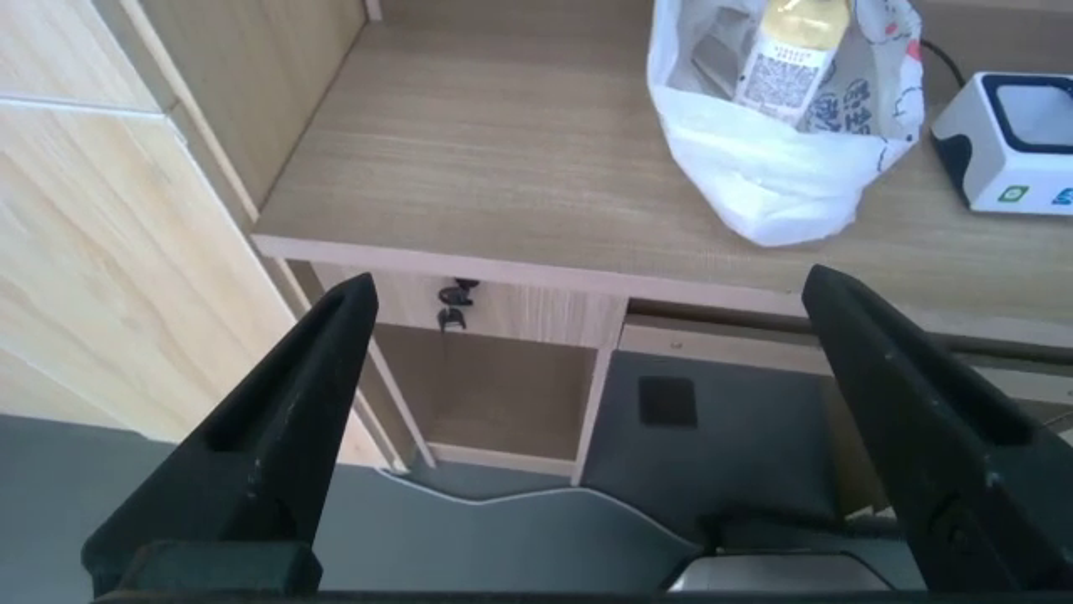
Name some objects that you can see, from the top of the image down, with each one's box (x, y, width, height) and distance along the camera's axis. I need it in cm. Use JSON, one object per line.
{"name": "white plastic bag", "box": [647, 0, 277, 247], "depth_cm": 42.1}
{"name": "yellow bottle", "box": [734, 0, 116, 126], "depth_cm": 39.9}
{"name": "white scanner device", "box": [930, 72, 143, 143], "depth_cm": 44.6}

